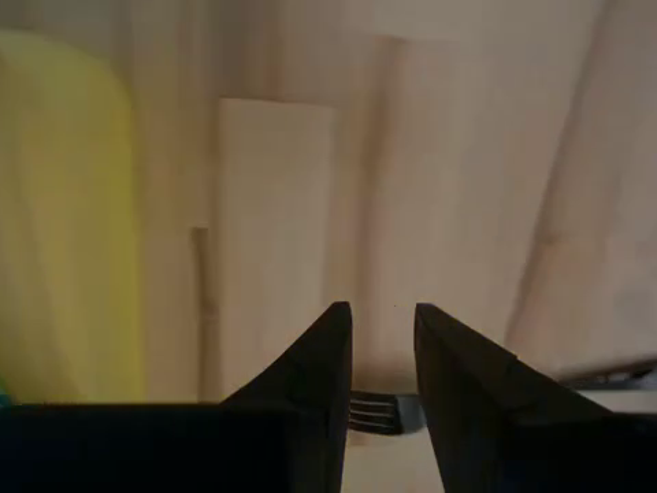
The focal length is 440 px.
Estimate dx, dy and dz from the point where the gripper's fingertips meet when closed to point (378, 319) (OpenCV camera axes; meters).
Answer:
(0.007, 0.014, 0.095)

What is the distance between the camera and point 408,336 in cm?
20.8

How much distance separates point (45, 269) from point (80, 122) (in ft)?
0.203

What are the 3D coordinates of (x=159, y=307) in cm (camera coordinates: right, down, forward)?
(-7.2, 2.6, 19.2)

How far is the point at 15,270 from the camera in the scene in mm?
180

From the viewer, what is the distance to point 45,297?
0.610 feet

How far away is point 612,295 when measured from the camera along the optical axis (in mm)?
208

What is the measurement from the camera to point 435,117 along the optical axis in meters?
0.167

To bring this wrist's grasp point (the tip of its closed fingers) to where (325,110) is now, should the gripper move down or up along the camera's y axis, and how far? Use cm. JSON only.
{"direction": "up", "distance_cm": 7.0}

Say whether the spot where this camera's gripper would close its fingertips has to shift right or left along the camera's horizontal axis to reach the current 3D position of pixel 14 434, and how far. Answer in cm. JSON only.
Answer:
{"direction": "left", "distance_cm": 4.1}

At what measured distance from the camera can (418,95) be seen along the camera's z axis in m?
0.163

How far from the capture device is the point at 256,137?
16.6cm

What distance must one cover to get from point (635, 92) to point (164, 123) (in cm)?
18.1

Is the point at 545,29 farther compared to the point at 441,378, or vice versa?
the point at 545,29

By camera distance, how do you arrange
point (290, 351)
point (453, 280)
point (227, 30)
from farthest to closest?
point (453, 280) > point (227, 30) > point (290, 351)

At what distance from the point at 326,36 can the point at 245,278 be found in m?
0.099

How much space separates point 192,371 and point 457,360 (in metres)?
0.161

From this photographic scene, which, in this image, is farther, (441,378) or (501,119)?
(501,119)

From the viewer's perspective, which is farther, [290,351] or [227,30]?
[227,30]

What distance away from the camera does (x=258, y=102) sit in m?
0.161

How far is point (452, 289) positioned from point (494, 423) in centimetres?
14.1

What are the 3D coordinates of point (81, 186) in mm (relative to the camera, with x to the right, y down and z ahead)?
(-91, -22, 169)

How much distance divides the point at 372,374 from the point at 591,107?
0.151 m

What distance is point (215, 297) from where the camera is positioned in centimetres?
19.2

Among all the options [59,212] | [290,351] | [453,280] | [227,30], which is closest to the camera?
[290,351]

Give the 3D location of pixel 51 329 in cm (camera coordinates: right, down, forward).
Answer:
(-11.7, 3.5, 19.2)

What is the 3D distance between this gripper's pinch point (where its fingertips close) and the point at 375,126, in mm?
88
